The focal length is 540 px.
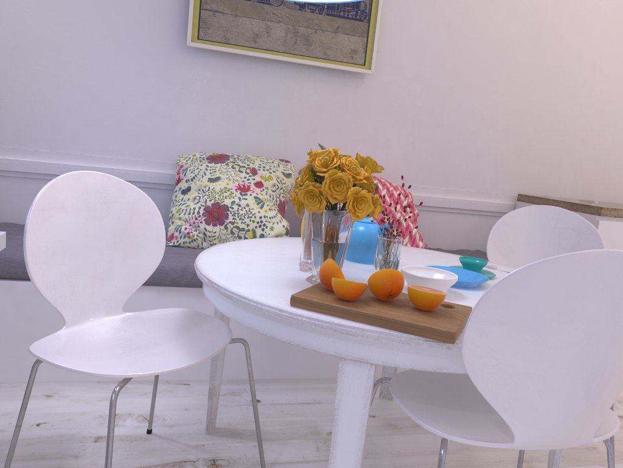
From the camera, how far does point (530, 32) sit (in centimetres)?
313

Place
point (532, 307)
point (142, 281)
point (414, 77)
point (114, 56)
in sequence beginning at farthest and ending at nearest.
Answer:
point (414, 77) > point (114, 56) > point (142, 281) > point (532, 307)

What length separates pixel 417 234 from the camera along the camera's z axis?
264 centimetres

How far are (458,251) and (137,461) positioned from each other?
212cm

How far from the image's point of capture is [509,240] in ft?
7.33

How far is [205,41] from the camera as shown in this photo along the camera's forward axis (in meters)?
2.62

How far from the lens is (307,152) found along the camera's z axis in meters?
2.91

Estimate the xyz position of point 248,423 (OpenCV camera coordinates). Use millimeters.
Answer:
(-221, 662, 1889)

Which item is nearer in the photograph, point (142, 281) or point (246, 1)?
point (142, 281)

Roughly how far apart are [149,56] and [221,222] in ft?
3.08

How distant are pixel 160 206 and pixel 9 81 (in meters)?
0.88

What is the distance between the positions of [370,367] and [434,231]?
7.24 ft

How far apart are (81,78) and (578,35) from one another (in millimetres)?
2806

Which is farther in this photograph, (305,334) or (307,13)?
(307,13)

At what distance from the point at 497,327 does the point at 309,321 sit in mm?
358

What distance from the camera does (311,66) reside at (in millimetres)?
2833

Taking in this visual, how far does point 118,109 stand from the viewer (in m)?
2.62

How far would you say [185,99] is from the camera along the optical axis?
8.85ft

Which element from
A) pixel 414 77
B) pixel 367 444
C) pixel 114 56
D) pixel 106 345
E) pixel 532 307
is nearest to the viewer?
pixel 532 307

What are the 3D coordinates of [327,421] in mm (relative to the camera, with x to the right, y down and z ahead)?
(59, 681, 1958)

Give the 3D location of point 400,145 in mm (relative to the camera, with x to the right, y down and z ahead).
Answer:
(499, -499, 3042)

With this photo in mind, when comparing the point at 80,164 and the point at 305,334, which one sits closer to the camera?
the point at 305,334

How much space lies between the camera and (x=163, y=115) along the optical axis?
8.81 feet
